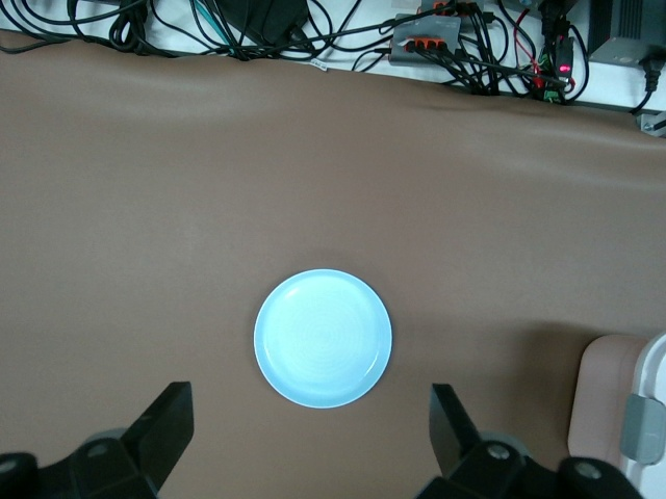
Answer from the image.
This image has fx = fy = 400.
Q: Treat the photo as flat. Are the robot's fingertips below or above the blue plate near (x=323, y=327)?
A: Below
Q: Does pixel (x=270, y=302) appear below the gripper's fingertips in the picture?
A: Nope
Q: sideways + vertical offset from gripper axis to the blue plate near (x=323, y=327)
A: 0.9 centimeters left, 7.4 centimeters down
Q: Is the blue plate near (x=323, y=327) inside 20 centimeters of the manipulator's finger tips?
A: Nope
